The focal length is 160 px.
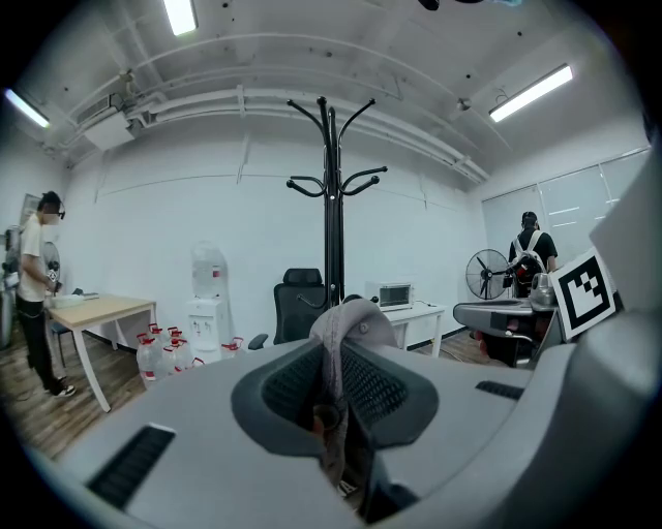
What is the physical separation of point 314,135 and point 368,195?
1.085 m

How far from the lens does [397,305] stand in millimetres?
1356

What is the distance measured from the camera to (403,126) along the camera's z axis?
4.602ft

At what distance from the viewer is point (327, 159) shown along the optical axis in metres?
0.425

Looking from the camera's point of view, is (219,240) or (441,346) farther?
(441,346)

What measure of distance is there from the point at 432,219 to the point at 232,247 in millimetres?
2712

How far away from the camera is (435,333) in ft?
4.537

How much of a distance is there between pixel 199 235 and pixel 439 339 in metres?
2.781

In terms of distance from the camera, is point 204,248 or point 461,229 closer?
point 204,248

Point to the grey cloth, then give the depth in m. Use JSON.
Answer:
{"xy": [338, 336], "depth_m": 0.100}

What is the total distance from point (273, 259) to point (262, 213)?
519 millimetres

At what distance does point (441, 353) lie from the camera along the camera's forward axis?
1.696 metres

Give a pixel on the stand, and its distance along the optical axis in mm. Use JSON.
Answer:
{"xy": [332, 206], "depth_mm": 423}

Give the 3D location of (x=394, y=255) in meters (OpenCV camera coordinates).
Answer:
(0.816, -0.083, 1.905)

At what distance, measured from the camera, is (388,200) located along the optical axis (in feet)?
6.325

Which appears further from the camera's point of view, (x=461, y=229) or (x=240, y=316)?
(x=461, y=229)

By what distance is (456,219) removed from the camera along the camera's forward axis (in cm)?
226.4

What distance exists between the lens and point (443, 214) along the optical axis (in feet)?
7.154

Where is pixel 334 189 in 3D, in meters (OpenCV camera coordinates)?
(0.012, -0.207, 0.422)
